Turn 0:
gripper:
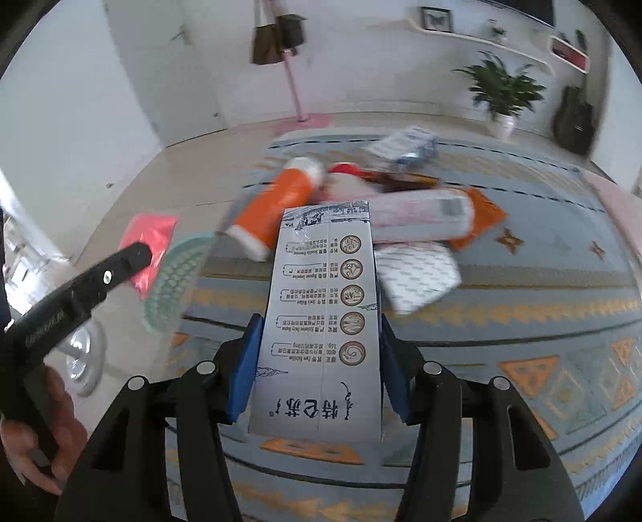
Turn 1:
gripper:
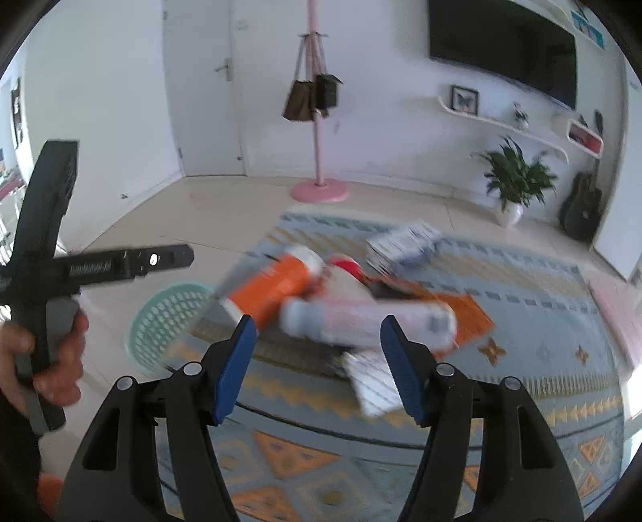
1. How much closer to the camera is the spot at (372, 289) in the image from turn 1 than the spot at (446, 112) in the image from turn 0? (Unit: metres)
0.991 m.
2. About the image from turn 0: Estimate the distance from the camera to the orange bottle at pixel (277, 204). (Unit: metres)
About 0.250 m.
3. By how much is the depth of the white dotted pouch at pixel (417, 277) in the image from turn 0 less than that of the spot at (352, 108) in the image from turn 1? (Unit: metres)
1.148 m.
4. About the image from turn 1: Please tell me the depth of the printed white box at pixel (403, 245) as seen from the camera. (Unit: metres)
About 0.356 m.
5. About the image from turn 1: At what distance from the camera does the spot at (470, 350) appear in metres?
About 0.249 m.
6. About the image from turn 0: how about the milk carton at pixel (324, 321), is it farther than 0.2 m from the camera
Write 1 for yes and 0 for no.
0
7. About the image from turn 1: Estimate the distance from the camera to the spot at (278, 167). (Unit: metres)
About 1.779 m.
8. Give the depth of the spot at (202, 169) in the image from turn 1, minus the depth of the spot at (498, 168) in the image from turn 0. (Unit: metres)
1.683 m.
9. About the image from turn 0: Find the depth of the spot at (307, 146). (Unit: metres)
About 0.425 m.
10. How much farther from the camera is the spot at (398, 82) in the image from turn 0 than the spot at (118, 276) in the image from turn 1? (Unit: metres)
1.093 m.
